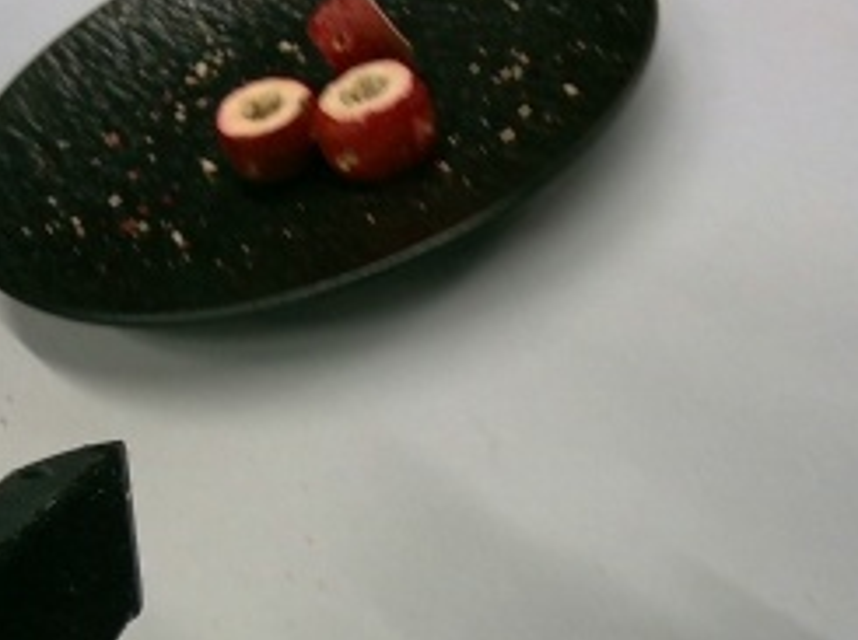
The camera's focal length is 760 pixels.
Input: If the camera swivels sideways, in which direction, left or right, is the plate seen at (117,229) lost before it is ever centred?
Output: Right.
Input: If you were aiming the camera, would you swing it right or left to put the plate seen at (117,229) dead centre?
Output: Left.
